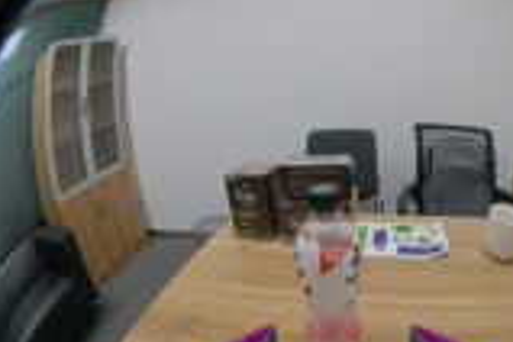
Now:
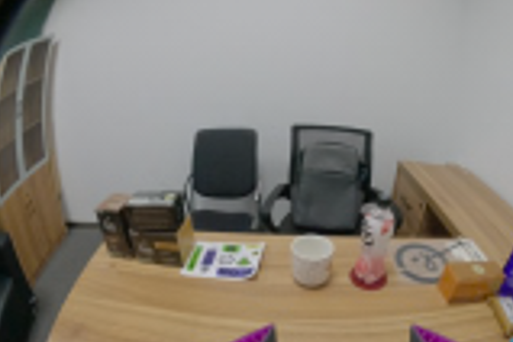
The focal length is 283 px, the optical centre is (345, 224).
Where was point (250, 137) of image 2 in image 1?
[368, 137]
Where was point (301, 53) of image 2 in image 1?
[408, 55]
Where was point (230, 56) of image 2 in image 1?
[336, 58]
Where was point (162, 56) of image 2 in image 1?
[260, 58]
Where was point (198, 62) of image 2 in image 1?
[301, 65]
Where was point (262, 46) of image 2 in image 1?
[368, 49]
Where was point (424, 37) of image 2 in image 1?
out of view
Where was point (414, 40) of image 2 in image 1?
[509, 42]
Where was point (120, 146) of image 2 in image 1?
[216, 151]
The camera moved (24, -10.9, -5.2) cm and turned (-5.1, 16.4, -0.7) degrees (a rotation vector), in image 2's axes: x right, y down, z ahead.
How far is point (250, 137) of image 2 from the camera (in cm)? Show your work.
Match in image 1: (368, 137)
Lens distortion: too large to triangulate
Estimated depth ≈ 141.0 cm
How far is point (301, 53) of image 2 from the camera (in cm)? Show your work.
Match in image 1: (408, 55)
Lens distortion: too large to triangulate
Estimated depth ≈ 142.2 cm
